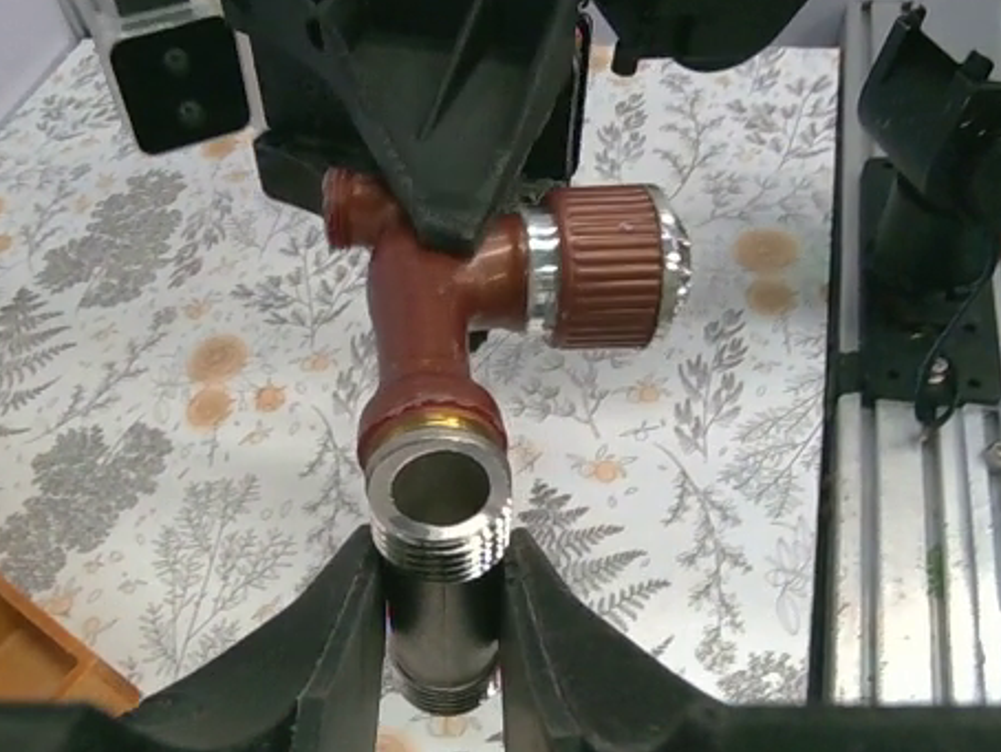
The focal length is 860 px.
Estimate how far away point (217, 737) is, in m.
0.06
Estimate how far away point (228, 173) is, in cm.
67.2
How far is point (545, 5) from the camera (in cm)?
20.8
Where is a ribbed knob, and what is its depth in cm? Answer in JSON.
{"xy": [611, 226], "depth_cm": 18.4}
